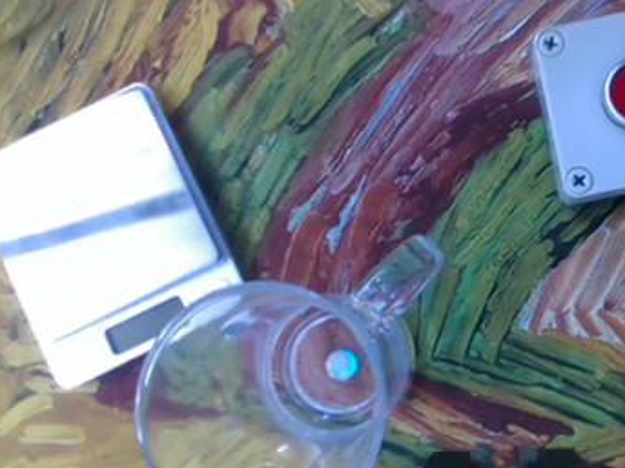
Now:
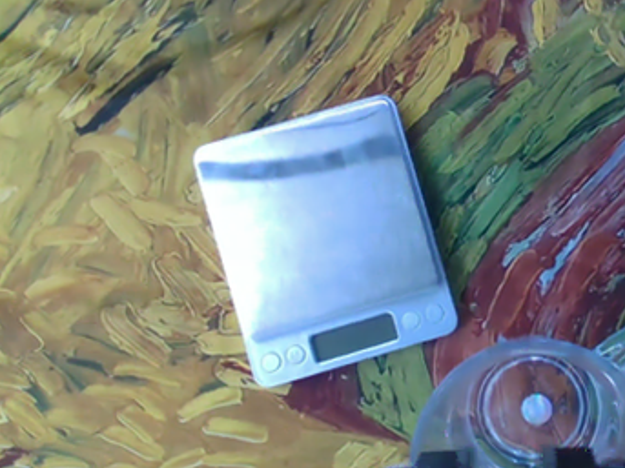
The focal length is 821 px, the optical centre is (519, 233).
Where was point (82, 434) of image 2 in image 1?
out of view
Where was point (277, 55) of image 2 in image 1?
[33, 62]
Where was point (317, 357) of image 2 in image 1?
[115, 350]
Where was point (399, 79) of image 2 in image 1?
[157, 64]
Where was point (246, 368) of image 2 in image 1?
[50, 373]
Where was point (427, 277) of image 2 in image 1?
[208, 254]
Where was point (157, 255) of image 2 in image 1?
out of view
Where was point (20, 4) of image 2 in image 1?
out of view
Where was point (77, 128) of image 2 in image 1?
out of view
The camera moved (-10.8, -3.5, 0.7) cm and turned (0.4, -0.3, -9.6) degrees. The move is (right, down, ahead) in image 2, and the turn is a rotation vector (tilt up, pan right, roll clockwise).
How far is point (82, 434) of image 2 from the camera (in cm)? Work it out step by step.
Same point in image 1: out of view, so can't triangulate
Depth by eye ≈ 41.9 cm
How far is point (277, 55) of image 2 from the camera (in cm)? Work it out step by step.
Same point in image 1: (33, 62)
Lens distortion: small
With the camera's turn undone = (33, 62) rotated by (-0.4, 0.3, 9.6) degrees = (74, -9)
Disparity in x = 74 - 277 = -203 px
Pixels from centre = 74 - 519 = -445 px
Depth = (focal length × move right - pixels from centre × move ahead) / disparity = (821 × (-10.8) - (-445) × 0.7) / (-203) = (-8866.8 - (-311.5)) / (-203) = -8555.3 / (-203) = 42.1 cm
